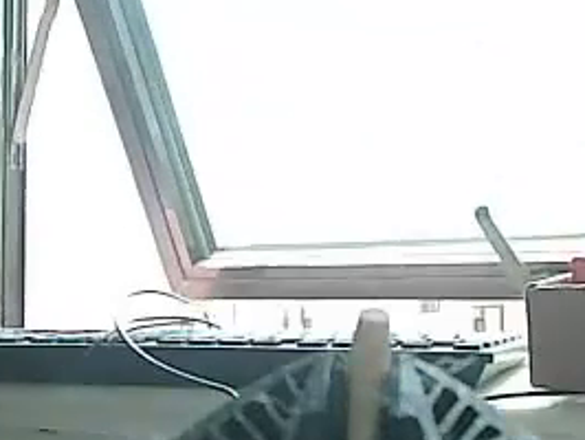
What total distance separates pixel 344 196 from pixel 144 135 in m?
0.183

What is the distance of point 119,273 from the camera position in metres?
0.929

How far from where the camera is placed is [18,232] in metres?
0.879

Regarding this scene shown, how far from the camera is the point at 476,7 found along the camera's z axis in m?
0.752

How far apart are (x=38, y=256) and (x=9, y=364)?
27.2 centimetres

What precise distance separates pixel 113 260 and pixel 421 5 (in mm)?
366

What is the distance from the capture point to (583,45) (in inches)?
28.22

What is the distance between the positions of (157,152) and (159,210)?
0.170 ft

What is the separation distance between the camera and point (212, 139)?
0.894 m

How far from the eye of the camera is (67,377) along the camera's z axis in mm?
611

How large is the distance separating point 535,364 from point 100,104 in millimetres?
564

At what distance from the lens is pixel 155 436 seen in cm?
58.1

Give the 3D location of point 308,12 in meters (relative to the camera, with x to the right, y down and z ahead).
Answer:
(0.014, -0.173, 0.823)

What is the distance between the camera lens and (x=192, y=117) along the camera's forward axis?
0.900 metres

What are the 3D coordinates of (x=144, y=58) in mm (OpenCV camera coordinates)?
(-128, -141, 883)

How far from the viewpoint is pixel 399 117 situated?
2.637 feet

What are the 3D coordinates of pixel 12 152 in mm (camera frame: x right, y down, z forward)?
(-234, -57, 876)
